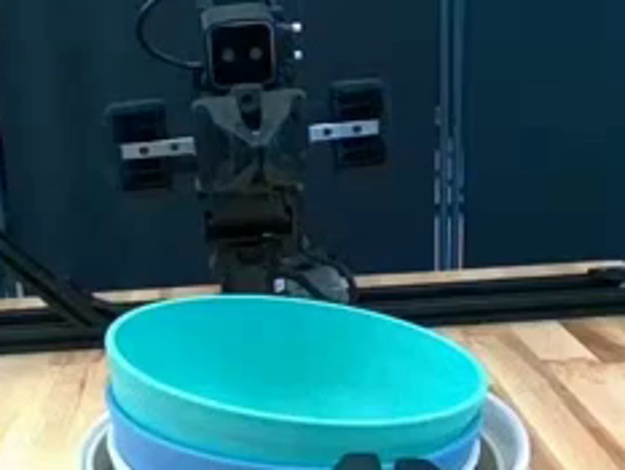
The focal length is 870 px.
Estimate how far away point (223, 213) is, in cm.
70.5
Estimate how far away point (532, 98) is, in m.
1.577
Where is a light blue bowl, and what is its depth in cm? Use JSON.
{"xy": [272, 380], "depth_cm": 40.5}
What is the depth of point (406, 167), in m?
1.629
